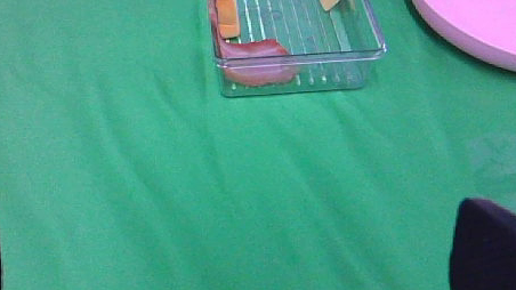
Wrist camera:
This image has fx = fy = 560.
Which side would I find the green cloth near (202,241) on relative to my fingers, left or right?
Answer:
left
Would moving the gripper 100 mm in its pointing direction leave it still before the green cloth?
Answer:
yes
